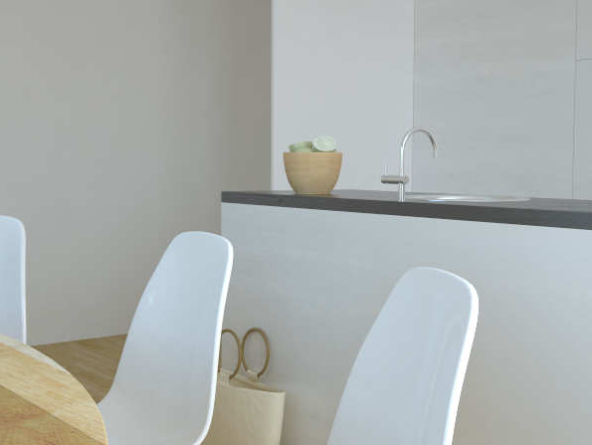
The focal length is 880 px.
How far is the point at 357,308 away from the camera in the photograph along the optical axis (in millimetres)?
2627

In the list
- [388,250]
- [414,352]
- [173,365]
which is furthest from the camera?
[388,250]

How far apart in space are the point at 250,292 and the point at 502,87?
2.03 meters

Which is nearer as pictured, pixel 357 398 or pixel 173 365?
pixel 357 398

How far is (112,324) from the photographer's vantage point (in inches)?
214

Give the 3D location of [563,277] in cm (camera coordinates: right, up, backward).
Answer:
(63, -13, -202)

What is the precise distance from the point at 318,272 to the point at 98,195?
2.86m

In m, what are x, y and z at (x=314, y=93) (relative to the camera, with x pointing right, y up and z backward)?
(0.10, 0.67, -4.54)

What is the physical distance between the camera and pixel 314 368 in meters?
2.81

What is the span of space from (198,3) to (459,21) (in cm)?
182

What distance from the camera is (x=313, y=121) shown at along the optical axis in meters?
4.55

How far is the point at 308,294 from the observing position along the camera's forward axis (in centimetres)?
282

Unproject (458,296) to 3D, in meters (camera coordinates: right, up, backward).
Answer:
(0.23, -0.10, -1.21)

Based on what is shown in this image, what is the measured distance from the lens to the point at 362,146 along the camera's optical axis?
475 cm

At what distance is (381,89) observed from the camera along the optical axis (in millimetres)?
4813

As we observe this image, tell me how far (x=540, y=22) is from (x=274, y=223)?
2.03 meters

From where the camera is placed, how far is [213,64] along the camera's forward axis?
5741 mm

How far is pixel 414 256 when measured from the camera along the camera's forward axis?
242 centimetres

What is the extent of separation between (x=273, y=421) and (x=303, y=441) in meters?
0.13

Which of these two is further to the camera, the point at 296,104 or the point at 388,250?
the point at 296,104

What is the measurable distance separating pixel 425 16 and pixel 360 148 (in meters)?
0.84

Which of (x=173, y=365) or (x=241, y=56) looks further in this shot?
(x=241, y=56)

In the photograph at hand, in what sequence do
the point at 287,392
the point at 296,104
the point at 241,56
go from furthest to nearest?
the point at 241,56
the point at 296,104
the point at 287,392
